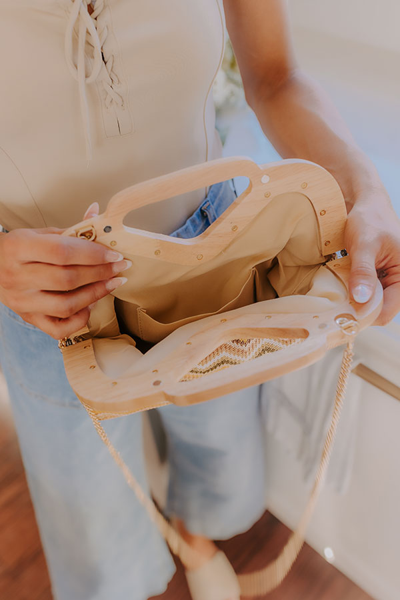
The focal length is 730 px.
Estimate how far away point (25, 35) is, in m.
0.62
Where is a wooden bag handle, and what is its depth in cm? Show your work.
Pixel: (201, 342)
Edge pixels: (76, 393), (380, 307)
Size in the image = √((380 − 76)² + (393 − 307)²) = 316 px
Real size ≈ 26.0 cm
Depth = focal length × real size / size in the image = 730 × 26.0 / 316 = 60.1 cm
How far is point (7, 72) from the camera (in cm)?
63.3
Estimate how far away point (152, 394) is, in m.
0.58
